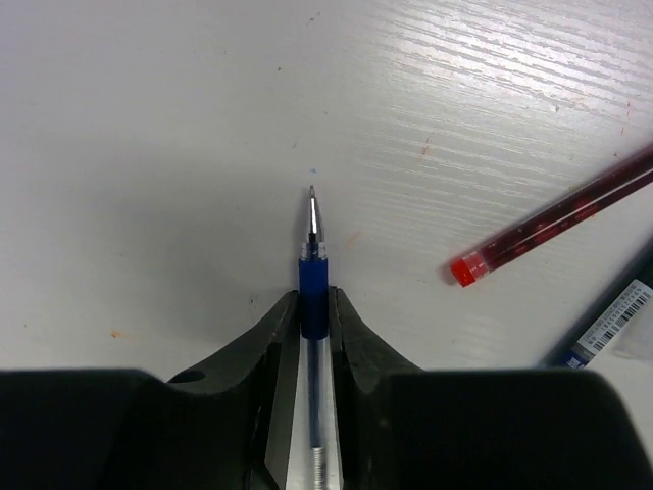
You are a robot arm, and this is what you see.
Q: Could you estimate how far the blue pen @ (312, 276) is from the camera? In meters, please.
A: Depth: 0.140 m.
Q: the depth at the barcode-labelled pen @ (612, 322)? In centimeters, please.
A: Close to 14.2 cm.
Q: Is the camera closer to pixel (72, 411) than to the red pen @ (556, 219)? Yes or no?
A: Yes.
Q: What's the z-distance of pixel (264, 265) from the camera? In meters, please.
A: Depth: 0.148 m.
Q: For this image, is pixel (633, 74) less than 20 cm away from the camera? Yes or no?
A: Yes.
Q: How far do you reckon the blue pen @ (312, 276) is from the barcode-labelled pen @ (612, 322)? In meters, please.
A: Around 0.108 m.
